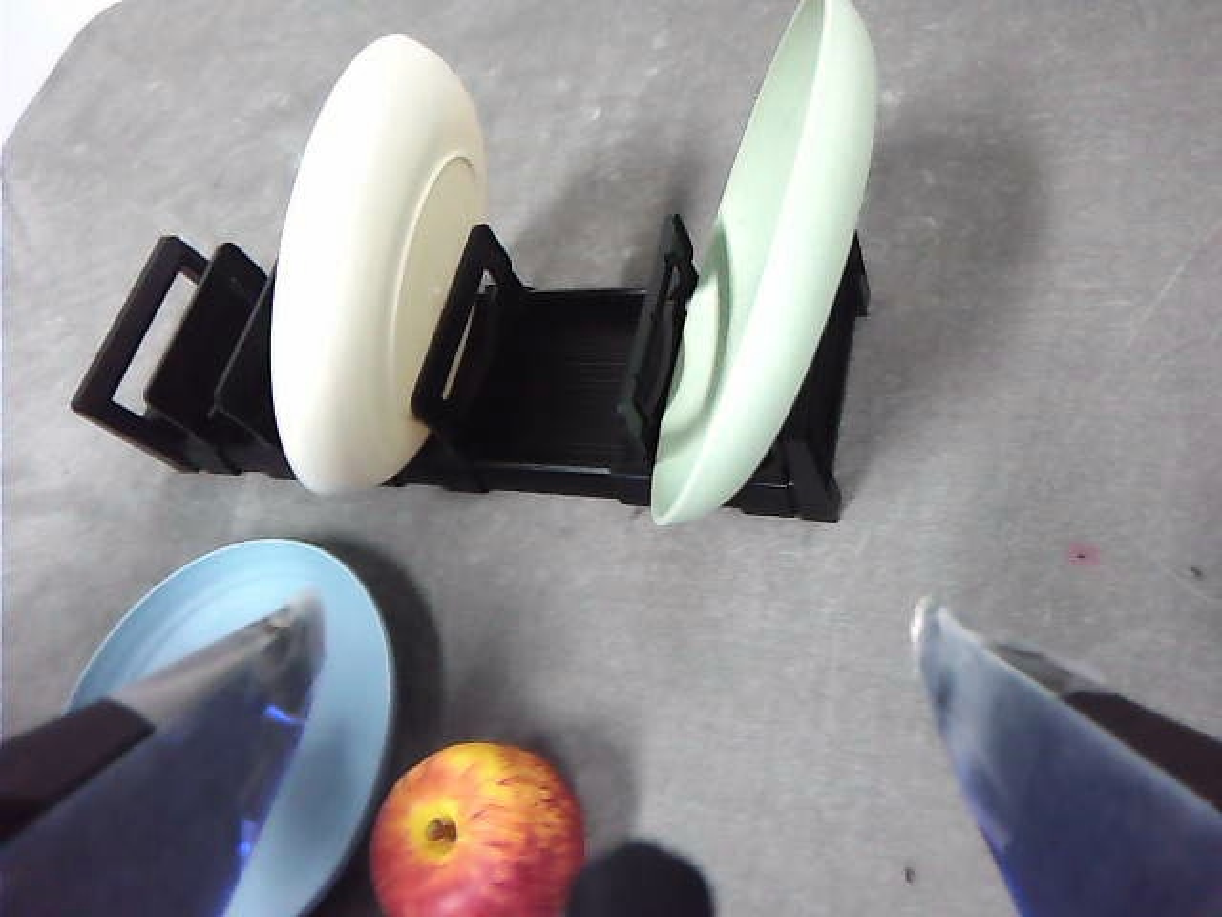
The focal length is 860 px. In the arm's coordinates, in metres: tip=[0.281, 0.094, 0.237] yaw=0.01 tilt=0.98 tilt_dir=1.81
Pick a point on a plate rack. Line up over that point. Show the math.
Plate rack: pixel (547, 383)
Where the gripper would land: (821, 848)
Gap right in the picture ≈ -0.115 m
Gap up in the picture ≈ 0.228 m
Picture right, in the arm's axes = (cos(yaw), sin(yaw)) = (cos(0.01), sin(0.01)) = (1.000, 0.010)
Picture up, in the arm's axes = (-sin(yaw), cos(yaw)) = (-0.010, 1.000)
Move = gap right × picture right + gap up × picture up = -0.115 × (1.000, 0.010) + 0.228 × (-0.010, 1.000) = (-0.117, 0.227) m
New position = tip + move = (0.281, 0.094) + (-0.117, 0.227) = (0.164, 0.321) m
Length of the move = √((-0.117)² + 0.227²) = 0.255 m
Lined up already (within 0.02 m)? 0.255 ≥ 0.02, so no
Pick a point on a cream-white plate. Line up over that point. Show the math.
Cream-white plate: pixel (375, 270)
Where the gripper would land: (821, 848)
Gap right in the picture ≈ -0.117 m
Gap up in the picture ≈ 0.172 m
Picture right, in the arm's axes = (cos(yaw), sin(yaw)) = (cos(0.01), sin(0.01)) = (1.000, 0.010)
Picture up, in the arm's axes = (-sin(yaw), cos(yaw)) = (-0.010, 1.000)
Move = gap right × picture right + gap up × picture up = -0.117 × (1.000, 0.010) + 0.172 × (-0.010, 1.000) = (-0.119, 0.171) m
New position = tip + move = (0.281, 0.094) + (-0.119, 0.171) = (0.162, 0.265) m
Length of the move = √((-0.119)² + 0.171²) = 0.208 m
Lined up already (within 0.02 m)? 0.208 ≥ 0.02, so no
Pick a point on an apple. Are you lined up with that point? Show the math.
Apple: pixel (478, 830)
Where the gripper would land: (821, 848)
Gap right in the picture ≈ -0.108 m
Gap up in the picture ≈ 0.002 m
Picture right, in the arm's axes = (cos(yaw), sin(yaw)) = (cos(0.01), sin(0.01)) = (1.000, 0.010)
Picture up, in the arm's axes = (-sin(yaw), cos(yaw)) = (-0.010, 1.000)
Move = gap right × picture right + gap up × picture up = -0.108 × (1.000, 0.010) + 0.002 × (-0.010, 1.000) = (-0.108, 0.001) m
New position = tip + move = (0.281, 0.094) + (-0.108, 0.001) = (0.173, 0.095) m
Length of the move = √((-0.108)² + 0.001²) = 0.108 m
Lined up (within 0.02 m)? 0.108 ≥ 0.02, so no
